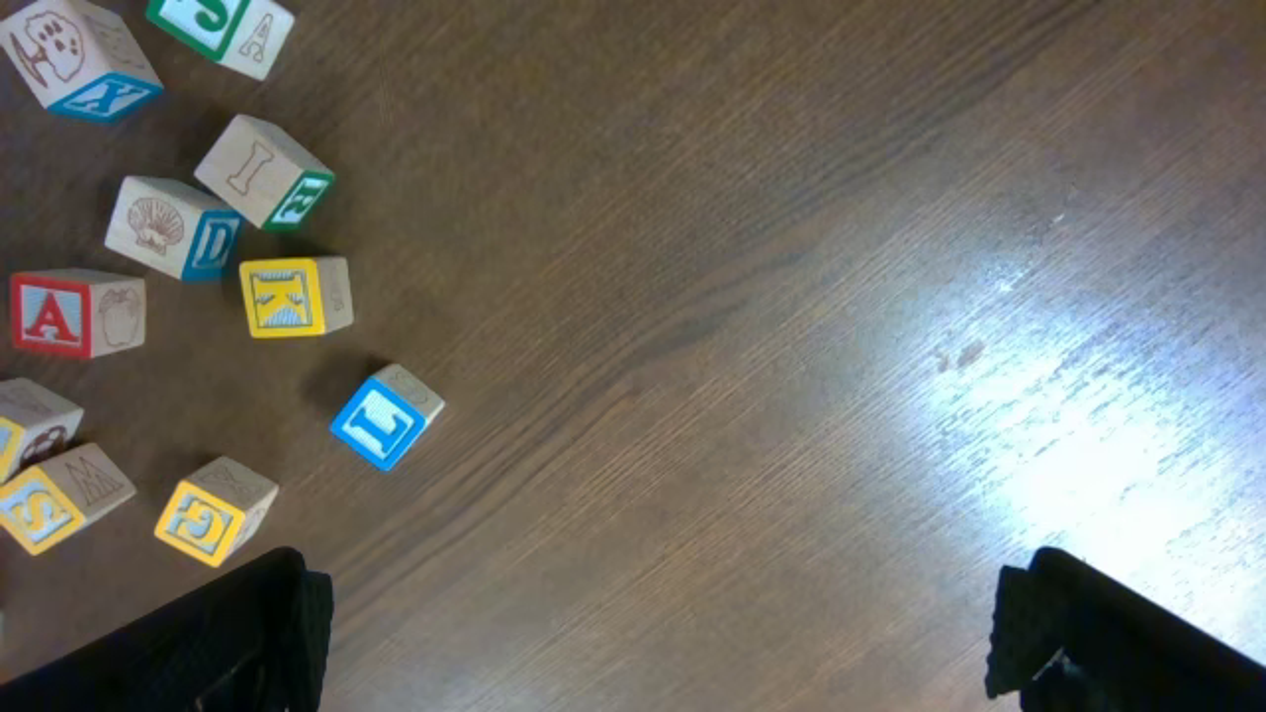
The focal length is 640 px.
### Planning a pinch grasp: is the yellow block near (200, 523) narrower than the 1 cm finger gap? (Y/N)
N

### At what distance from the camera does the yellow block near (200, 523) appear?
Approx. 27.2 cm

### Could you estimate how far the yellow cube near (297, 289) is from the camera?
Approx. 25.5 cm

